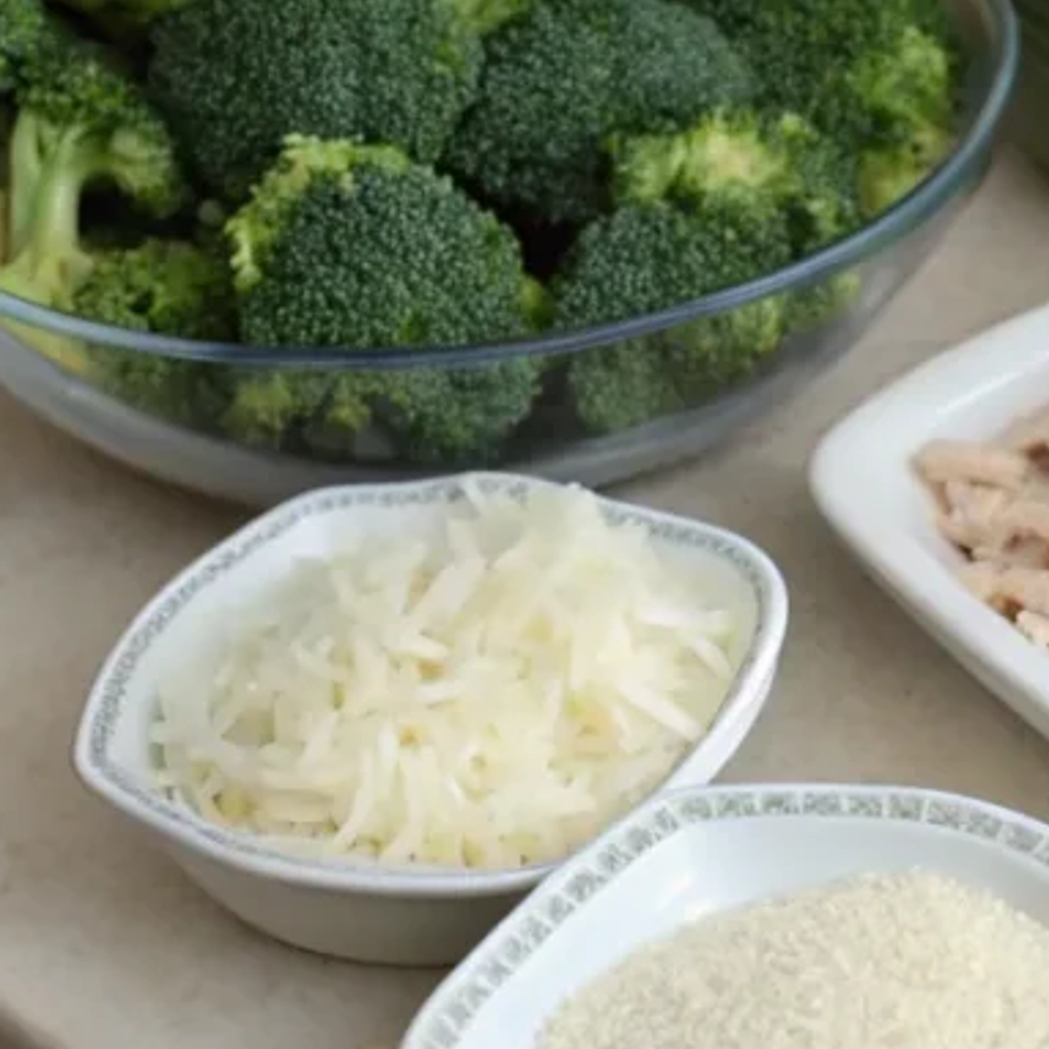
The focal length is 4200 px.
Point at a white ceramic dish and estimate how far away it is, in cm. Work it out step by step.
Location: (324, 880)
Edges: (94, 790), (784, 617)
Apparent size = √((784 − 94)² + (790 − 617)²) = 711 px
Actual size ≈ 11.7 cm
Depth = focal length × actual size ÷ apparent size = 4200 × 11.7 ÷ 711 = 69.1 cm
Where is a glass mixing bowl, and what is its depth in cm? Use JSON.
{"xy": [477, 390], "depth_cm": 74.3}
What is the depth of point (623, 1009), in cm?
65.6
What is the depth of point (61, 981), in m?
0.695
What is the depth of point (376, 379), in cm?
73.8
